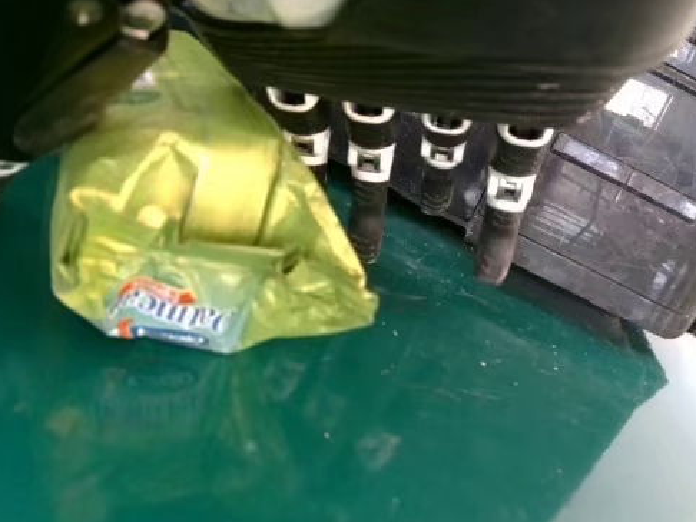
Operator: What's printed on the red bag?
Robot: The bag isn't red; it's yellow-green.
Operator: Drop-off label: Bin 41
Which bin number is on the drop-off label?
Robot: The drop-off label says bin 41.
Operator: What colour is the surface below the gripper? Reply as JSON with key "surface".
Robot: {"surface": "dark green"}
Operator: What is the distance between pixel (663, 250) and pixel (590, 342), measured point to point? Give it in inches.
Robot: 1.8 in.
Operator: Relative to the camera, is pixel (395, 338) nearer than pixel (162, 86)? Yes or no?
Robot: No.
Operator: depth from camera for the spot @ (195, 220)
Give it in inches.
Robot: 3.3 in.
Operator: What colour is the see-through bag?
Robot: The see-through bag is yellow-green.
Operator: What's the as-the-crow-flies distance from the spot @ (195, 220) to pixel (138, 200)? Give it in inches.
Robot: 0.4 in.
